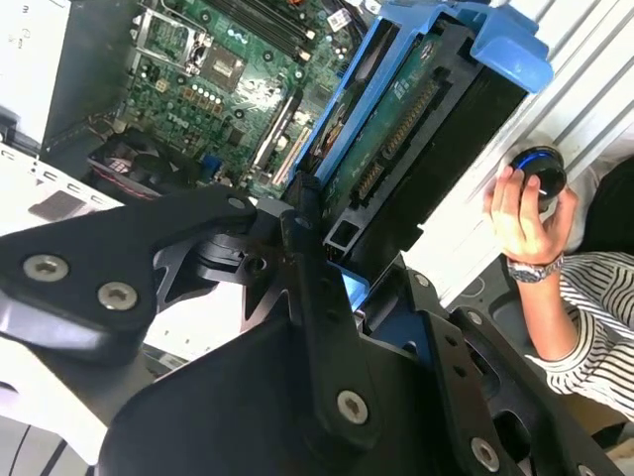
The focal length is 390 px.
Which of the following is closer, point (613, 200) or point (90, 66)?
point (90, 66)

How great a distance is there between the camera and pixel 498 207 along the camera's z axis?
481mm

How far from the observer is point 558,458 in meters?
0.079

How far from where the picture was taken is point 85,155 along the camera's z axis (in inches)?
15.26

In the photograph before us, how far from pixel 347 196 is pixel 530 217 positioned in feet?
1.342

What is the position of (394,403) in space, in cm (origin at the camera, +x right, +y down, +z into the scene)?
(1.5, 3.2, 7.6)

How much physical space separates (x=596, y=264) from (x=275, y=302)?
842 millimetres

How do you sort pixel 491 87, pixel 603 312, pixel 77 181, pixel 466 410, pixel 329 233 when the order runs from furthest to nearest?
pixel 603 312, pixel 77 181, pixel 329 233, pixel 491 87, pixel 466 410

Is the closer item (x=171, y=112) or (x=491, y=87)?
(x=491, y=87)

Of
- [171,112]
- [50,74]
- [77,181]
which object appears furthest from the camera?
[171,112]

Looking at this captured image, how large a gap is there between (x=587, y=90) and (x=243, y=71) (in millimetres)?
396

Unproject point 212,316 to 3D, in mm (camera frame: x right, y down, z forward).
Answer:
(-178, 140, 682)

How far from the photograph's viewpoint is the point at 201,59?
437mm

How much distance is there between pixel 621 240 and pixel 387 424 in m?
0.854

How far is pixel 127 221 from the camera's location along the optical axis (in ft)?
0.271

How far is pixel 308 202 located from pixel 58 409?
93mm

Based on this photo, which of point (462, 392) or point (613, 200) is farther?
point (613, 200)

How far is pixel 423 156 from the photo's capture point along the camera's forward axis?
4.41 inches

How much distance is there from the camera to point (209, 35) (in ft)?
1.382

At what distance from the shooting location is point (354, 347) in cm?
7.6

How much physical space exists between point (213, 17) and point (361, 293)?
39.9 cm

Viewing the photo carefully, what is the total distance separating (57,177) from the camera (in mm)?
353

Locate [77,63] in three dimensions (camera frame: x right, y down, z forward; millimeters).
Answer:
(-208, -151, 340)
